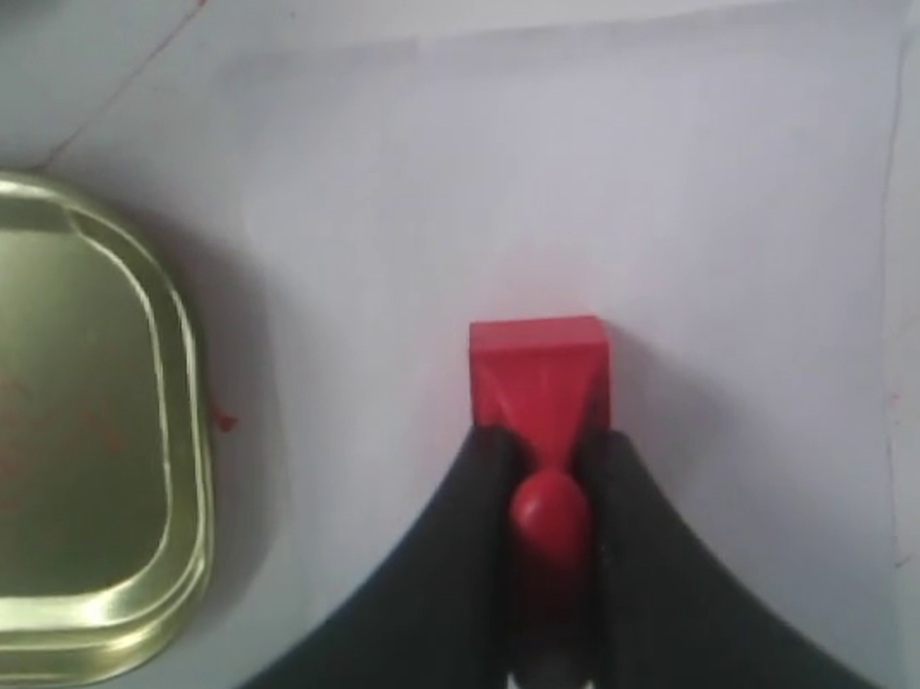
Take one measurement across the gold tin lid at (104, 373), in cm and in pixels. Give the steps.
Actual size ≈ 7.1 cm
Opposite edges: (104, 209), (104, 677)
Size in the image = 677 - 209 = 468 px
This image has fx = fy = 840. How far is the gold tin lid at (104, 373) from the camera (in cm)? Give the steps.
Distance from the camera = focal length × actual size / size in the image = 840 × 7.1 / 468 = 12.7 cm
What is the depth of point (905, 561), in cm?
13.9
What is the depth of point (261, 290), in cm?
12.1
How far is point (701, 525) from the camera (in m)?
0.135
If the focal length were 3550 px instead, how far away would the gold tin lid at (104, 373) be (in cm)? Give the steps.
Distance from the camera = focal length × actual size / size in the image = 3550 × 7.1 / 468 = 53.9 cm
